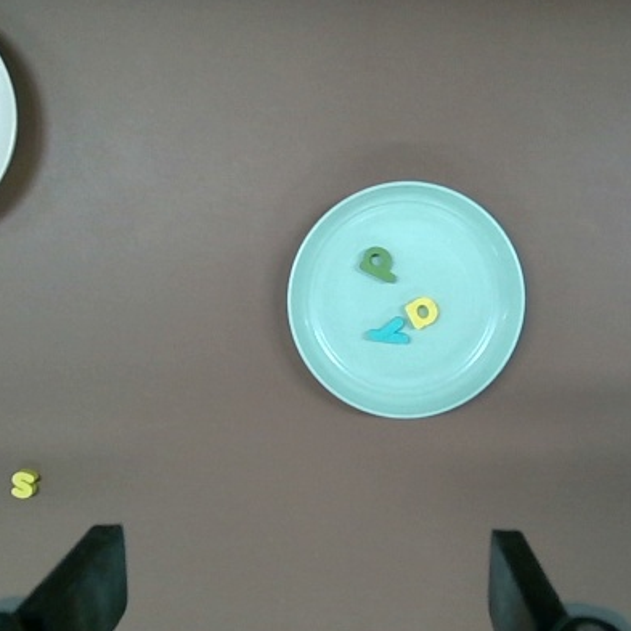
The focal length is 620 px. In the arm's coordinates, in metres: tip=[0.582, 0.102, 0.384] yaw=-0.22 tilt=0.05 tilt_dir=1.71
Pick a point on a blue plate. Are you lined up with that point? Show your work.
Blue plate: pixel (451, 257)
Where the gripper would land: (346, 357)
Error right in the image ≈ 0.093 m
Error up in the image ≈ 0.084 m
Image right, in the arm's axes = (cos(yaw), sin(yaw)) = (cos(-0.22), sin(-0.22)) = (0.976, -0.218)
Image up, in the arm's axes = (-sin(yaw), cos(yaw)) = (0.218, 0.976)
Move = error right × image right + error up × image up = 0.093 × (0.976, -0.218) + 0.084 × (0.218, 0.976) = (0.109, 0.062) m
Target = tip + move = (0.582, 0.102) + (0.109, 0.062) = (0.691, 0.164) m
Length of the move = √(0.109² + 0.062²) = 0.125 m
Lined up (within 0.02 m)? 0.125 ≥ 0.02, so no
